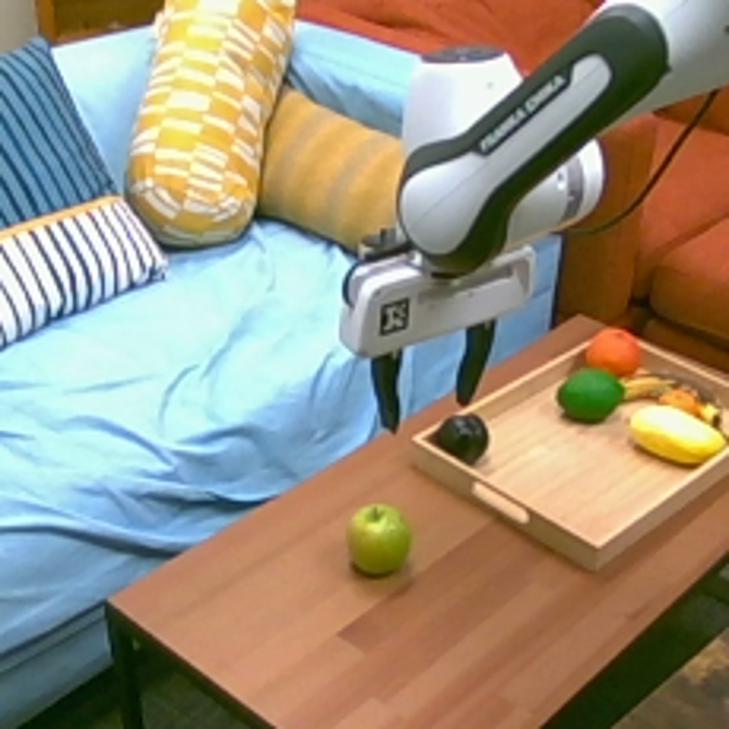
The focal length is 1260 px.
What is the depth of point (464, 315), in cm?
115.4
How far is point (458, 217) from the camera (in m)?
0.92
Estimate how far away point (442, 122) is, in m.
1.01
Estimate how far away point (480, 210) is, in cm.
91.3
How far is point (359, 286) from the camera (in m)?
1.08
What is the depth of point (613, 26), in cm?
81.0
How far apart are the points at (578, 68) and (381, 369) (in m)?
0.39
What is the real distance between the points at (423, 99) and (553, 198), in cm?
14.1
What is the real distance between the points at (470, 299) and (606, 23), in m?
0.37
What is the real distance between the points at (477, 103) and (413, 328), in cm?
21.0
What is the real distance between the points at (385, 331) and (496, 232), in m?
0.20
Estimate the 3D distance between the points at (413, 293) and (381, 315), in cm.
3.7
